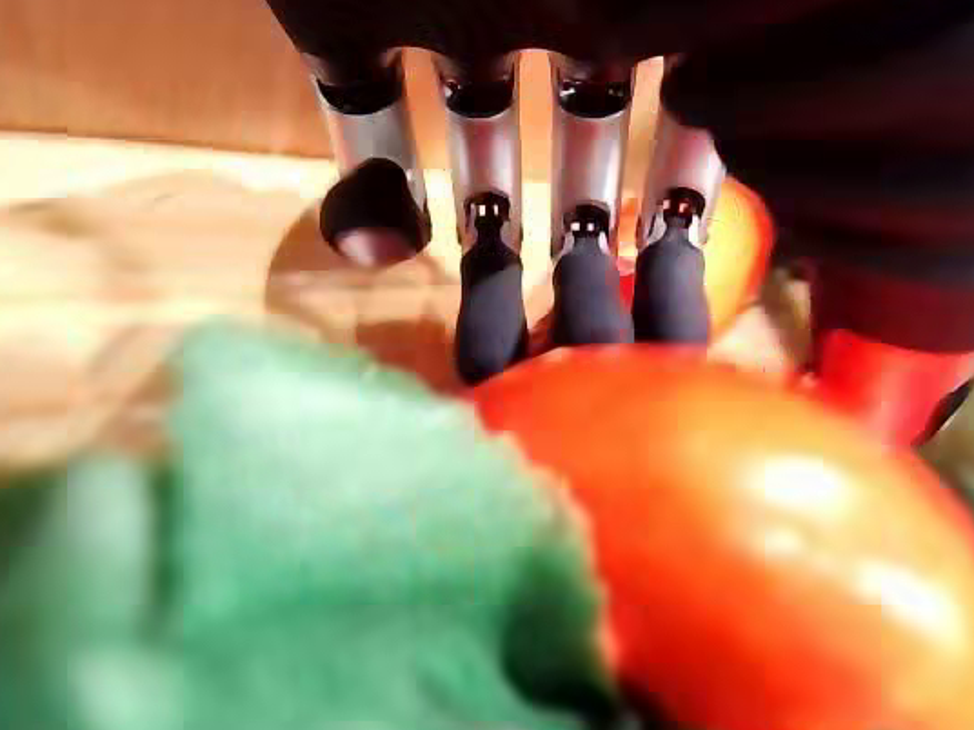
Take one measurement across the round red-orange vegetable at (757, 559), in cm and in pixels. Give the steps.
Physical size ≈ 5.0 cm
Opposite edges: (691, 726), (820, 404)
Size in pixels = √((820 - 691)² + (726 - 404)²) = 347 px
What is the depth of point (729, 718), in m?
0.07
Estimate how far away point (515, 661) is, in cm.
6.8
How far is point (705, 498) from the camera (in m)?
0.07
